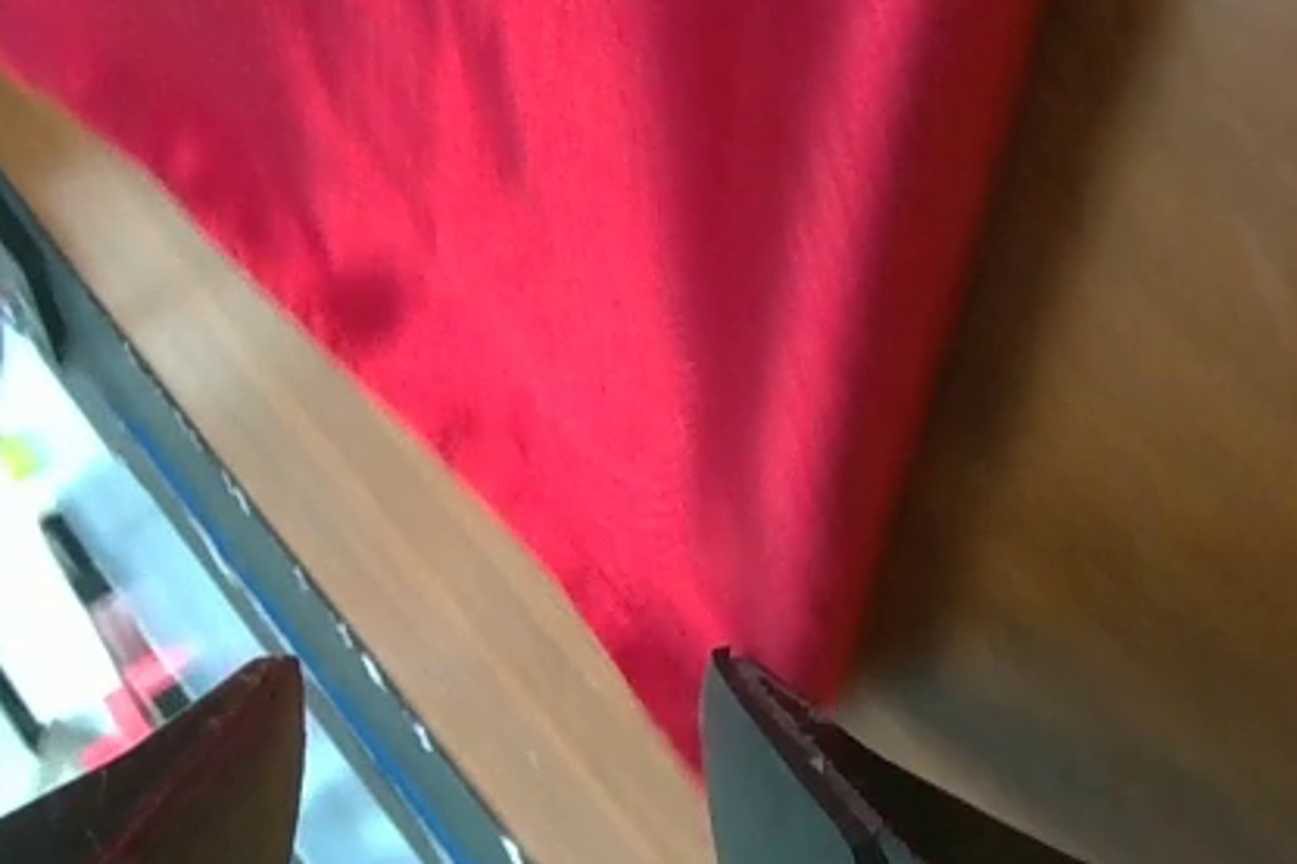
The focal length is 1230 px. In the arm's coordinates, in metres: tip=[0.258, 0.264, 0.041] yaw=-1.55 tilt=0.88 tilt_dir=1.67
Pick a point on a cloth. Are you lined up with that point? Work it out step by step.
Cloth: at (587, 82)
Where the gripper would land if lowered straight down: (671, 555)
Offset right in the picture ≈ -0.020 m
Offset up in the picture ≈ 0.060 m
Picture right, in the arm's axes = (cos(yaw), sin(yaw)) = (cos(-1.55), sin(-1.55)) = (0.021, -1.000)
Picture up, in the arm's axes = (-sin(yaw), cos(yaw)) = (1.000, 0.021)
Move = offset right * picture right + offset up * picture up = -0.020 * (0.021, -1.000) + 0.060 * (1.000, 0.021) = (0.060, 0.021) m
Target = tip + move = (0.258, 0.264) + (0.060, 0.021) = (0.318, 0.285) m
Distance to move = sqrt(0.060^2 + 0.021^2) = 0.064 m
Lined up (within 0.02 m)? 0.064 >= 0.02, so no
